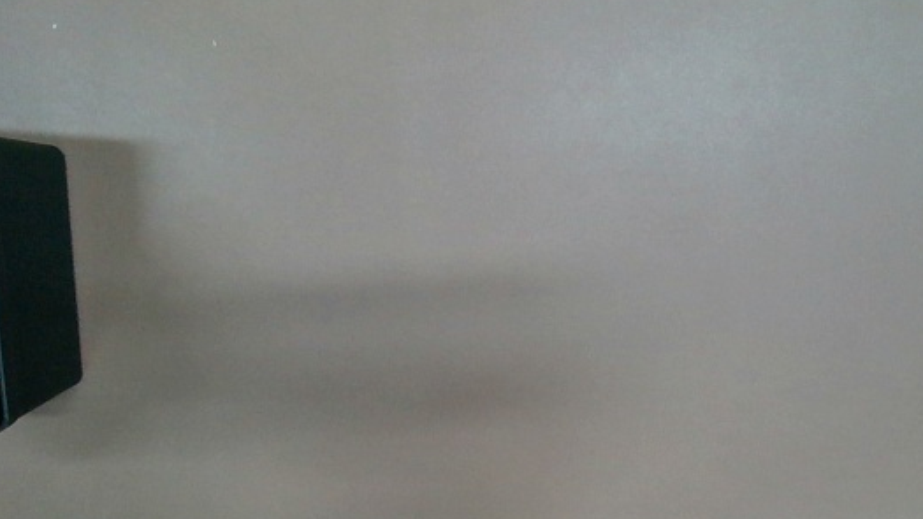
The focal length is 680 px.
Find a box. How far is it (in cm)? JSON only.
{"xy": [30, 282], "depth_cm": 55.4}
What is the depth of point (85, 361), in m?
0.648
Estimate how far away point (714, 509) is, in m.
0.665
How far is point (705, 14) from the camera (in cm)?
57.0
